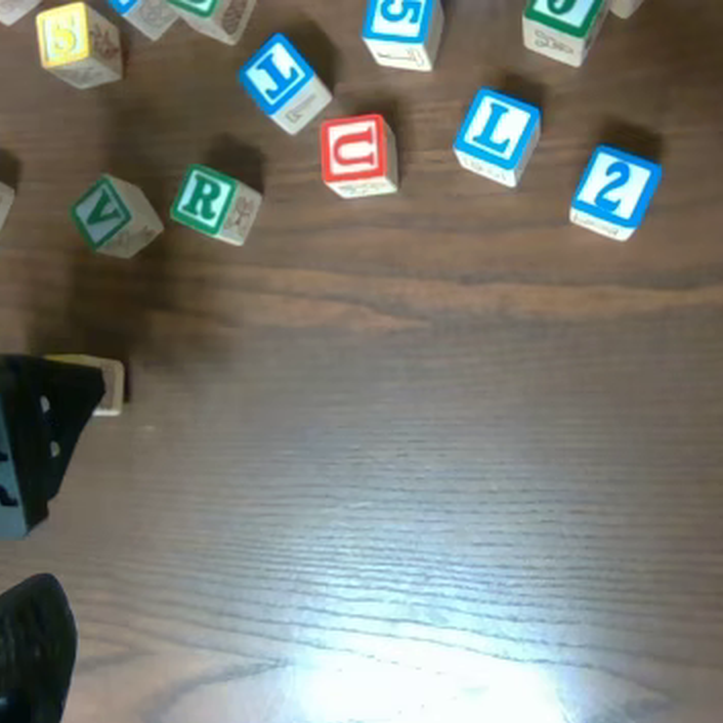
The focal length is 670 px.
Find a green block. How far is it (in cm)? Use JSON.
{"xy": [201, 205], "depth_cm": 32.9}
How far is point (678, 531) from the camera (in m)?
0.309
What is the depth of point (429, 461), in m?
0.336
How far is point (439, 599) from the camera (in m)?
0.336
